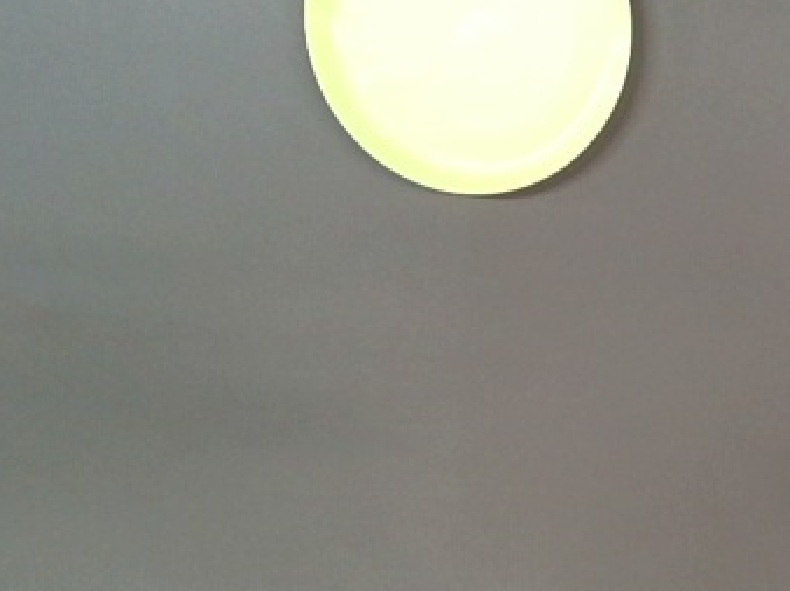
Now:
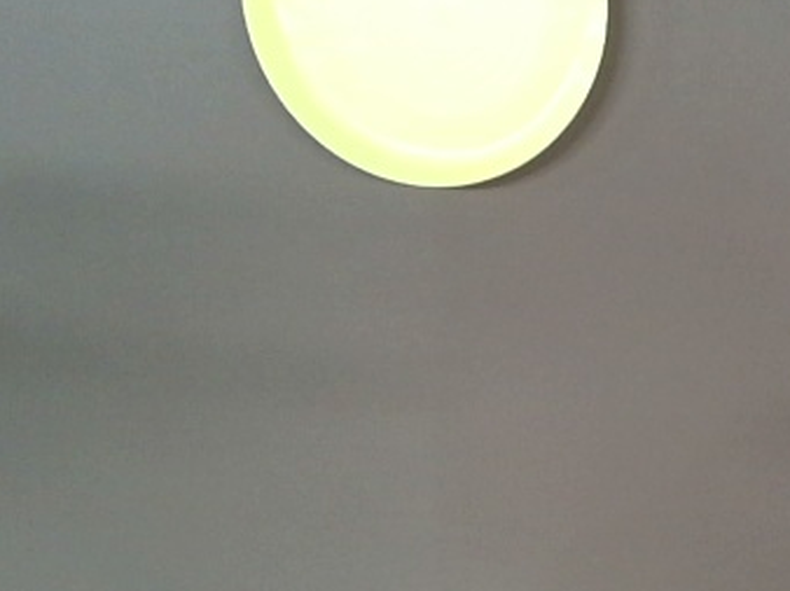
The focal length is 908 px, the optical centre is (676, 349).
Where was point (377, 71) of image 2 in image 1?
[421, 89]
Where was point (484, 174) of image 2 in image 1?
[514, 183]
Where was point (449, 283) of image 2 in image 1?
[479, 285]
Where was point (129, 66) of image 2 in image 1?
[196, 83]
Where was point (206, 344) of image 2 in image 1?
[251, 339]
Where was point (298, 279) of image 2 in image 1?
[339, 279]
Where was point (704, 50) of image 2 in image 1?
[716, 74]
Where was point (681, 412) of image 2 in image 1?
[690, 409]
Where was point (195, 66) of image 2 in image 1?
[256, 83]
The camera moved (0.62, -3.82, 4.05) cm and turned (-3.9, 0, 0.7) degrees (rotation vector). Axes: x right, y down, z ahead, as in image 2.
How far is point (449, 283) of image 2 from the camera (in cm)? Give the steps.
Match in image 1: (479, 285)
Lens distortion: small
Corrected for the turn = (479, 285) rotated by (3.9, 0, -0.7) degrees = (476, 225)
Disparity in y = 225 - 283 = -58 px
Pixels from centre = 225 - 349 = -124 px
Depth = (focal length * move down - pixels from centre * move ahead) / disparity = (908 * (-3.82) - (-124) * 4.05) / (-58) = (-3468.56 - (-502.2)) / (-58) = -2966.36 / (-58) = 51.1 cm
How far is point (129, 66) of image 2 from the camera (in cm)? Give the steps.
Match in image 1: (196, 83)
Lens distortion: small
Corrected for the turn = (196, 83) rotated by (3.9, 0, -0.7) degrees = (182, 21)
Disparity in x = 182 - 129 = 53 px
Pixels from centre = 182 - 676 = -494 px
Depth = (focal length * move right - pixels from centre * move ahead) / disparity = (908 * 0.62 - (-494) * 4.05) / 53 = (562.96 - (-2000.7)) / 53 = 2563.66 / 53 = 48.4 cm
